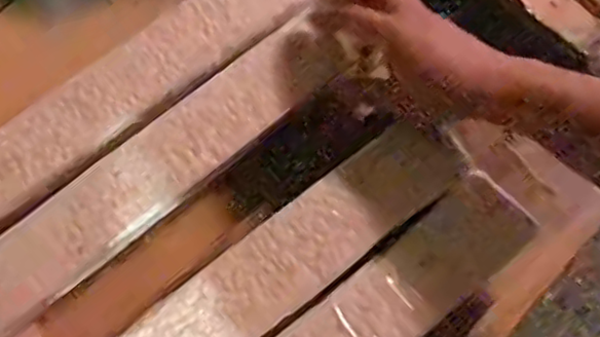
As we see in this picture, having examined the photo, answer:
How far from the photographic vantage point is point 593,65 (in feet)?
2.00

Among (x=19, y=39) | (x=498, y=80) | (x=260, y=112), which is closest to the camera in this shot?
(x=498, y=80)

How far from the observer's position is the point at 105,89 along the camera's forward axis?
1.792ft

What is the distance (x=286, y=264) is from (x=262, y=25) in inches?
8.02

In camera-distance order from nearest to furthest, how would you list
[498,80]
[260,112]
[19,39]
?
[498,80] → [260,112] → [19,39]

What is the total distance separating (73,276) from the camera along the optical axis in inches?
20.17

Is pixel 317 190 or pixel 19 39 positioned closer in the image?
pixel 317 190

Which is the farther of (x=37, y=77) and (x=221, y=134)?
(x=37, y=77)

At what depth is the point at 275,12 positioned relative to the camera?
0.57 metres

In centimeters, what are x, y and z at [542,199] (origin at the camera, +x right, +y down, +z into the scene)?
(17.6, 2.2, 51.7)

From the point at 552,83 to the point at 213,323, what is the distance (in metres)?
0.30

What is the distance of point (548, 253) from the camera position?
516 millimetres

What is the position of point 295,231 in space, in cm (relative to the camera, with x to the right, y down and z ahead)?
(-0.5, 4.8, 52.3)

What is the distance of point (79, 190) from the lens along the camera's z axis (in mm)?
526

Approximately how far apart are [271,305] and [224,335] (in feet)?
0.14

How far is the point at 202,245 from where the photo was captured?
1.759ft

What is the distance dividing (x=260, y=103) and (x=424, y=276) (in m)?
0.19

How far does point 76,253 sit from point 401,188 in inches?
10.21

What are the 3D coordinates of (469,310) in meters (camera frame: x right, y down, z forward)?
(0.124, 0.105, 0.526)

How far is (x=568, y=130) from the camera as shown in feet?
1.60

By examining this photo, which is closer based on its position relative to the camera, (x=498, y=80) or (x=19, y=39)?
(x=498, y=80)

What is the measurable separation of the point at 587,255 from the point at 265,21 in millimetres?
305

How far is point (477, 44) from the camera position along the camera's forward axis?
504 millimetres
